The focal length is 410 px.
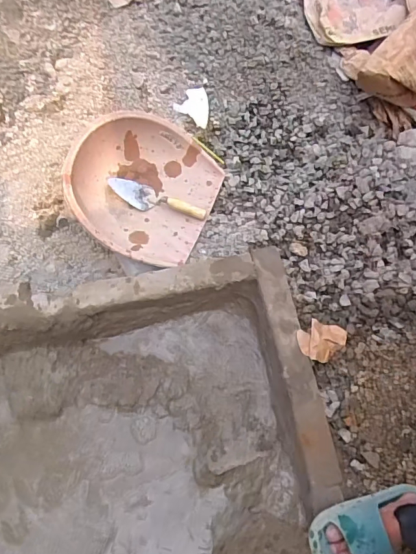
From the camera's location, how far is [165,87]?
57.14 inches

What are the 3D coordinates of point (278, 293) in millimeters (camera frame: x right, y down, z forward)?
(190, 43, 1107)

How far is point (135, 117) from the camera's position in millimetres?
1219

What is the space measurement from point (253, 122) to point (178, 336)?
0.758 meters

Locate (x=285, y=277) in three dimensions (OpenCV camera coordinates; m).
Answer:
(0.217, 0.001, 1.144)

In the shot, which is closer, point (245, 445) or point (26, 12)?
point (245, 445)

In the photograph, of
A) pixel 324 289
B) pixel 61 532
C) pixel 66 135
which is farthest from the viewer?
pixel 66 135

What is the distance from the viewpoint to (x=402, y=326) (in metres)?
1.100

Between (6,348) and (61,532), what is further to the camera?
(6,348)

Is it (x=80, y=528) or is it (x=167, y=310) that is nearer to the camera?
(x=80, y=528)

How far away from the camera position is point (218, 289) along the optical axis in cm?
113.1

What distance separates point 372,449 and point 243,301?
0.504 m

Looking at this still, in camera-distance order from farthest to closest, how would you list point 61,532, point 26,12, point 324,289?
1. point 26,12
2. point 324,289
3. point 61,532

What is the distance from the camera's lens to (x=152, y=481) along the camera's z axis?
1.035 m

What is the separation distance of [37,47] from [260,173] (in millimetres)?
1012

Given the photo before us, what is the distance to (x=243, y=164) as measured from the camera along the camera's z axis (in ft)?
4.402

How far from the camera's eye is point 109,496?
1018 millimetres

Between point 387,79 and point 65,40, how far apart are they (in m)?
1.205

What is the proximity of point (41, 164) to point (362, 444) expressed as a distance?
4.016ft

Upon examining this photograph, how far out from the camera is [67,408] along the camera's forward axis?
1086 mm

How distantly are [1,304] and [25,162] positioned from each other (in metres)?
0.486

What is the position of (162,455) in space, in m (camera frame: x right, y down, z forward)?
(-0.115, 0.454, 1.056)

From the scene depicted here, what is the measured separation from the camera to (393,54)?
3.451 feet
